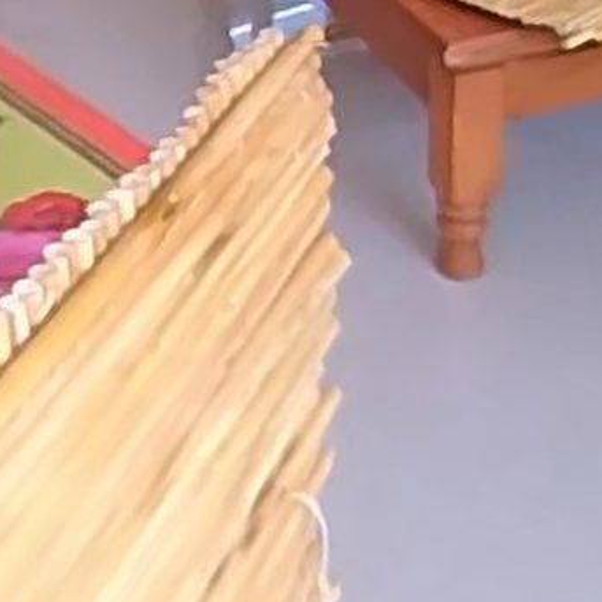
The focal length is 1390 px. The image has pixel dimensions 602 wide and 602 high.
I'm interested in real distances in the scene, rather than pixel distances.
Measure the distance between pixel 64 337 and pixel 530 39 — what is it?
0.71 meters

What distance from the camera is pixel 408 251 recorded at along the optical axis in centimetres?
111.7

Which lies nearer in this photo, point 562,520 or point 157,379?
point 157,379

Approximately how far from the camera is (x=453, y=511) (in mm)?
943

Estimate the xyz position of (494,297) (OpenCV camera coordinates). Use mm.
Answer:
(152, -3, 1092)

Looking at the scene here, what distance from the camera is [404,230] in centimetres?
114.0

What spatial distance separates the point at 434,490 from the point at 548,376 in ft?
0.44

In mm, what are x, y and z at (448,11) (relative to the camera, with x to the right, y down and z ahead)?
(107, -210, 989)

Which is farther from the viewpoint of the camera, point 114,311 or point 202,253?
point 202,253

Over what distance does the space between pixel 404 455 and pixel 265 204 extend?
0.56 m

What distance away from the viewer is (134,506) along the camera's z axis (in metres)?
0.40

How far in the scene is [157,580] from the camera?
0.43m

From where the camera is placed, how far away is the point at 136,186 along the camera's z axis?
0.38 metres

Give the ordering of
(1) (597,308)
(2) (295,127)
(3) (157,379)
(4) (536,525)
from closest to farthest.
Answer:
(3) (157,379), (2) (295,127), (4) (536,525), (1) (597,308)

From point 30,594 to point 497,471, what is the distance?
64.8cm

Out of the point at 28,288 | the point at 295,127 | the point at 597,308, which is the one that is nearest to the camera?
the point at 28,288

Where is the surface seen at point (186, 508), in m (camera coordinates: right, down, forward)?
(-0.035, 0.063, 0.434)

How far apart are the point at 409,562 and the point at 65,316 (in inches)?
23.88

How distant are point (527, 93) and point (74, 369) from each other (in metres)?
0.74

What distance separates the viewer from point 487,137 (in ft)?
3.38

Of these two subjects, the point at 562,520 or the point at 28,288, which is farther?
the point at 562,520

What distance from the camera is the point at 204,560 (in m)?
0.46

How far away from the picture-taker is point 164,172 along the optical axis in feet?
1.29
